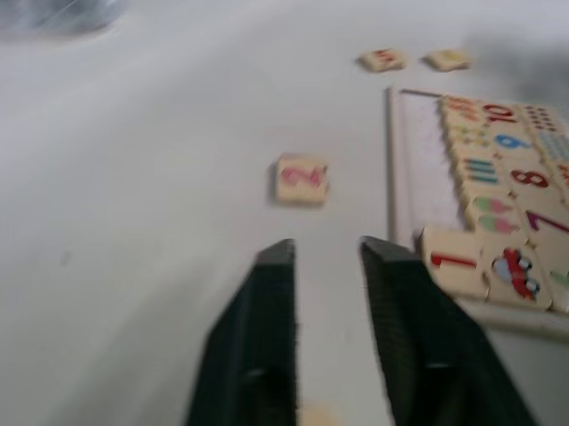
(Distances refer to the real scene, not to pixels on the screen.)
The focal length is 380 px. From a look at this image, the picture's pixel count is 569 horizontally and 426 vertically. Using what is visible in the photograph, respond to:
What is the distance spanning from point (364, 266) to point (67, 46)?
1.027ft

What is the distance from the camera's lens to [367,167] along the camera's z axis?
219mm

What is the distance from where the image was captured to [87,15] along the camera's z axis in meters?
0.308

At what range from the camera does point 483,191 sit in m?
0.206

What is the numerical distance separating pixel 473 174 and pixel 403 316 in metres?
0.176

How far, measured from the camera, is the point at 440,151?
0.767 ft

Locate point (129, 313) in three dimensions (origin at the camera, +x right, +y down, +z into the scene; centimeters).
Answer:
(-5.9, 3.9, 14.7)

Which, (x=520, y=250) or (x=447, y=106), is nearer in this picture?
(x=520, y=250)

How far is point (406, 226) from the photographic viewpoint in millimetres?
186

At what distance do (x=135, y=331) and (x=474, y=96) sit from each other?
0.286 meters

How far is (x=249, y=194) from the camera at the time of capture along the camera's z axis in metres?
0.197

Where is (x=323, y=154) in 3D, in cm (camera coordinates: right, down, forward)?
(2.3, -3.5, 22.6)

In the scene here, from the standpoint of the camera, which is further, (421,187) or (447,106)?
(447,106)

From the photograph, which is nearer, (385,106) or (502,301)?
(502,301)

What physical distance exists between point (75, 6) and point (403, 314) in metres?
0.352

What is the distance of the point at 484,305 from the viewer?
15.8 cm

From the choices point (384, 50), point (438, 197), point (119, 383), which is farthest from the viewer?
point (384, 50)

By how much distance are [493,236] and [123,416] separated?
0.173m

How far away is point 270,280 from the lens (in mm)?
79

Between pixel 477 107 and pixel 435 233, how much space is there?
0.143m

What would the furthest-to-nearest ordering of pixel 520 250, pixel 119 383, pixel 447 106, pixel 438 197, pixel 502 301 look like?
pixel 447 106
pixel 438 197
pixel 520 250
pixel 502 301
pixel 119 383

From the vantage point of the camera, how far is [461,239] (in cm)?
17.9

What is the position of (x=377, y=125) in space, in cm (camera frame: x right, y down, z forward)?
(6.2, -5.8, 25.2)
